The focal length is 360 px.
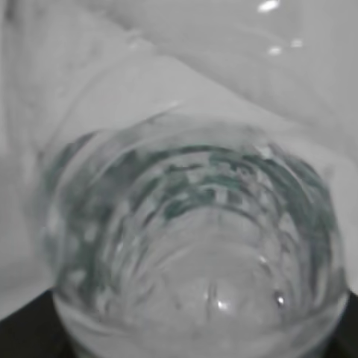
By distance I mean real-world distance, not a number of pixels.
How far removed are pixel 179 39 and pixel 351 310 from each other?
0.408 m

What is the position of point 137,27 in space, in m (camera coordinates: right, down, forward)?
(-0.051, -0.186, 0.448)

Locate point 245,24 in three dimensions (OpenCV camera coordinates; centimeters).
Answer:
(7.4, -17.1, 39.9)

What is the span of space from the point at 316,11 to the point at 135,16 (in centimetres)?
21.0

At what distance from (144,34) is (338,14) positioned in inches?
8.73

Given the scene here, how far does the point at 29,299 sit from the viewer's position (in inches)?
8.65

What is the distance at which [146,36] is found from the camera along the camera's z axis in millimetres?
446

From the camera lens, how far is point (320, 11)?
372 mm

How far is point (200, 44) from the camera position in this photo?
0.423 meters

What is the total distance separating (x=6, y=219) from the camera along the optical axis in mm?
268

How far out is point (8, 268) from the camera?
236mm

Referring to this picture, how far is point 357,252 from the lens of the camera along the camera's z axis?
0.294m

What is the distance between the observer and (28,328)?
0.069 m

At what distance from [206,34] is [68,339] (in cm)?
40.6

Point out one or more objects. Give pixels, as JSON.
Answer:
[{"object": "bottle", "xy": [195, 247]}]
